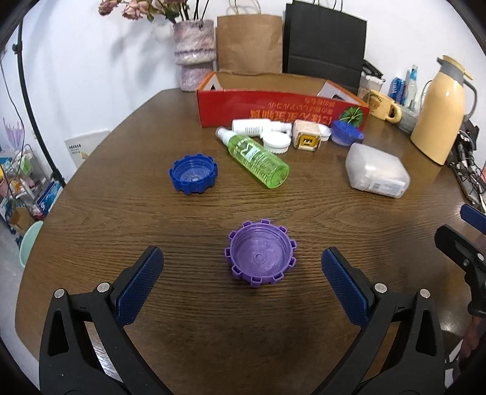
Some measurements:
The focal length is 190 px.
Input: Given the green spray bottle at (258, 158) and the purple cap at (260, 253), return the one farther from the camera. Reply in plain English.
Output: Looking at the green spray bottle at (258, 158) and the purple cap at (260, 253), the one further back is the green spray bottle.
Input: Given the blue cap at (193, 174) and the small tan cube, return the one farther from the camera. Reply in plain English.
Output: Looking at the blue cap at (193, 174) and the small tan cube, the one further back is the small tan cube.
Input: Given the white lid and the red cardboard box, return the one farther from the camera. Reply in plain English.
Output: Looking at the white lid and the red cardboard box, the one further back is the red cardboard box.
Input: Given the brown table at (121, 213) and the blue round tin, return the one farther from the camera. Reply in plain English.
Output: Looking at the brown table and the blue round tin, the one further back is the blue round tin.
Input: From this photo, how wide is the green spray bottle at (258, 158) (m)? Reply in plain English.
Output: To grasp the green spray bottle at (258, 158), the gripper must open about 0.033 m.
